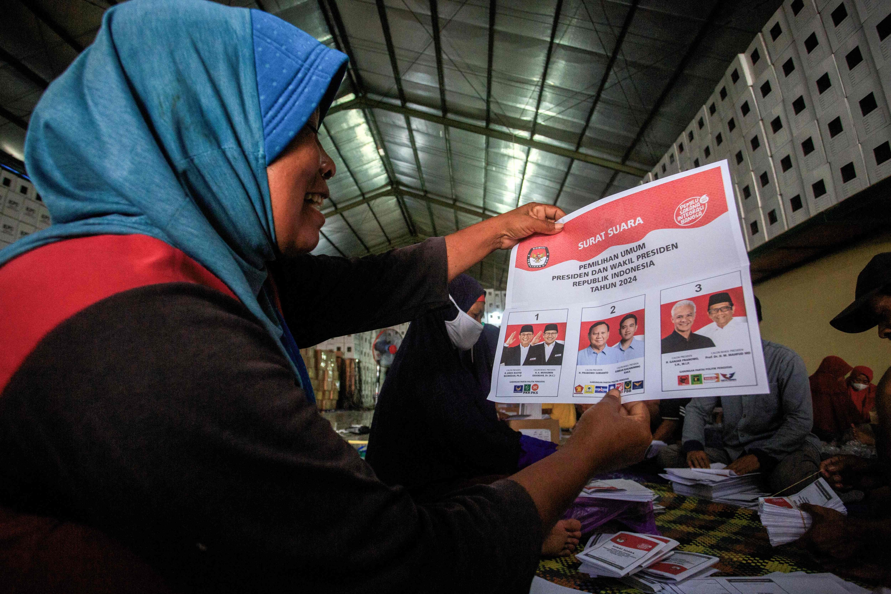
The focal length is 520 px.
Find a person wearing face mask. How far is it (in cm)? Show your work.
Position in the image: (448, 410)
Edges: (427, 314), (544, 552)
Size in pixels = √((544 - 427)² + (552 - 314)²) = 265 px
Actual size ≈ 75.5 cm
Depth = focal length · actual size / size in pixels = 520 · 75.5 / 265 = 148.2 cm
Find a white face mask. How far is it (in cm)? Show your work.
Position in the image: (463, 329)
Edges: (450, 295), (469, 347)
Size in pixels = √((469 - 450)² + (347 - 295)²) = 55 px
Actual size ≈ 18.4 cm
Depth = focal length · actual size / size in pixels = 520 · 18.4 / 55 = 174.0 cm
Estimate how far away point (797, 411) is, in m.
1.787
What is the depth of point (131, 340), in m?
0.550
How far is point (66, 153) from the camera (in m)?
0.649
